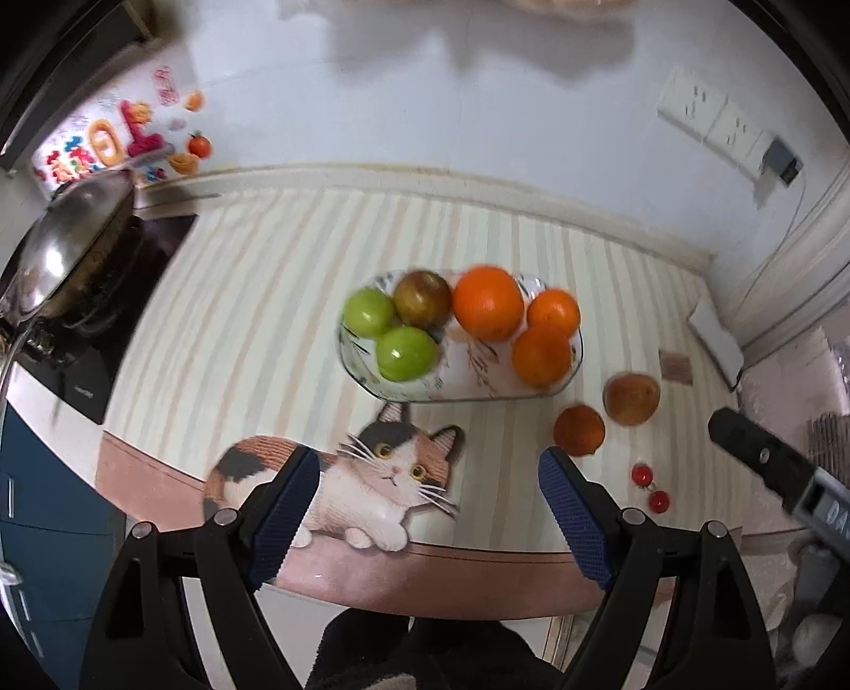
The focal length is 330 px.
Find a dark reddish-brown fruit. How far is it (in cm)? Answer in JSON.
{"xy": [422, 298], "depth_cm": 32.3}
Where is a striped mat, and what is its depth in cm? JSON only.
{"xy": [255, 296], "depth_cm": 38.7}
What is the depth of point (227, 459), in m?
0.302
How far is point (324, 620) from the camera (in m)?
0.803
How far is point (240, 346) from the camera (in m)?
0.357
